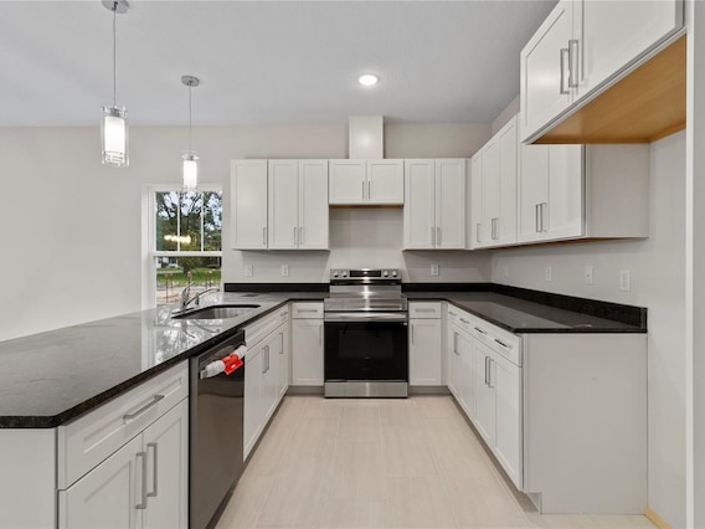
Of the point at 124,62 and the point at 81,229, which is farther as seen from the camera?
the point at 81,229

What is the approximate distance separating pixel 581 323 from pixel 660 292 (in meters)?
0.38

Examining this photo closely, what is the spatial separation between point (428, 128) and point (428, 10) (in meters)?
1.93

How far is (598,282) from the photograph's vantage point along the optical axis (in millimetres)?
2254

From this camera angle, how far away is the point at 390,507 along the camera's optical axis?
79.3 inches

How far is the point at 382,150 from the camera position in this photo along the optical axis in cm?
395

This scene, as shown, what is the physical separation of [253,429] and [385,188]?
2.44m

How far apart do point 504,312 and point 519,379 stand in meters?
0.65

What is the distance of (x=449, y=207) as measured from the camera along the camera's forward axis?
12.5 feet

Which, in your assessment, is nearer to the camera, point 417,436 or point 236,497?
point 236,497

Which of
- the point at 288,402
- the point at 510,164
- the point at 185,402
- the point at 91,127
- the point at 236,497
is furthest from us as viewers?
the point at 91,127

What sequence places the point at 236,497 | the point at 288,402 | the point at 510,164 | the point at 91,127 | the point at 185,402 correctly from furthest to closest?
the point at 91,127, the point at 288,402, the point at 510,164, the point at 236,497, the point at 185,402

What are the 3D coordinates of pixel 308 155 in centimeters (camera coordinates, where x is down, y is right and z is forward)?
(-116, -47, 420)

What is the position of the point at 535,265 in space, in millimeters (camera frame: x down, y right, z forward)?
(5, 1460, 3097)

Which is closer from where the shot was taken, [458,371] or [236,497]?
[236,497]

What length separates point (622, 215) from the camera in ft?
6.20

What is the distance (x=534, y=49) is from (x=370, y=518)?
2.39m

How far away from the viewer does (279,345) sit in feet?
10.8

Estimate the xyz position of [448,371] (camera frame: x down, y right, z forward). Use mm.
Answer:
(967, 870, 3521)

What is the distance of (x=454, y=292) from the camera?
4104mm

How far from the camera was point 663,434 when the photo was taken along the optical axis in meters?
1.78

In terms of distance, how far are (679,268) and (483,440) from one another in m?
1.58

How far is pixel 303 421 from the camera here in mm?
3101
